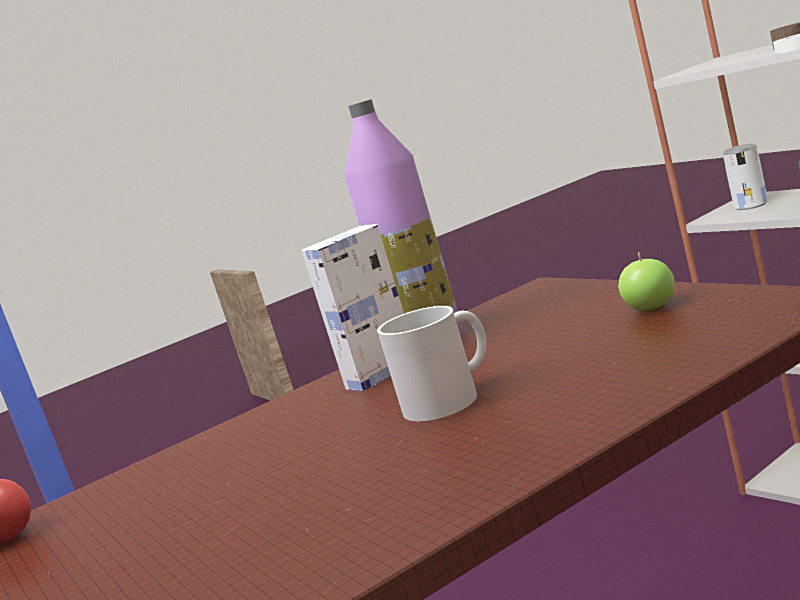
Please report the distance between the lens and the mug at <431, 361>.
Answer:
914 millimeters.
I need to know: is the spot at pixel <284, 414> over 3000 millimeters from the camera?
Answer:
No.
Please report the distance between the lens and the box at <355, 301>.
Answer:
1075 millimeters.
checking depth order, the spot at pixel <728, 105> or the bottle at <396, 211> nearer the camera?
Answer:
The bottle at <396, 211>.
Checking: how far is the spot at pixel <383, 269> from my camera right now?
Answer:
1101 millimeters.
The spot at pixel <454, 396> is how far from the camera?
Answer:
926 millimeters.
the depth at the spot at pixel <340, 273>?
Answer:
1062 millimeters.
